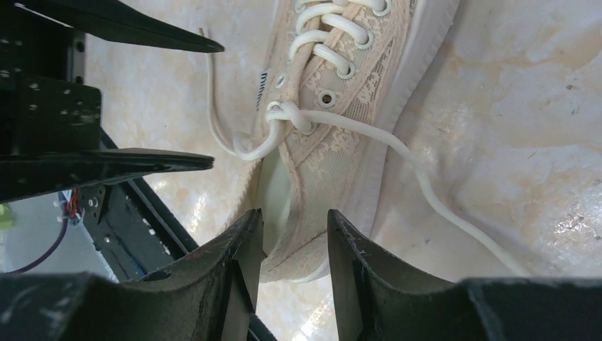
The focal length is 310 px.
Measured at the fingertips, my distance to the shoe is 9cm.
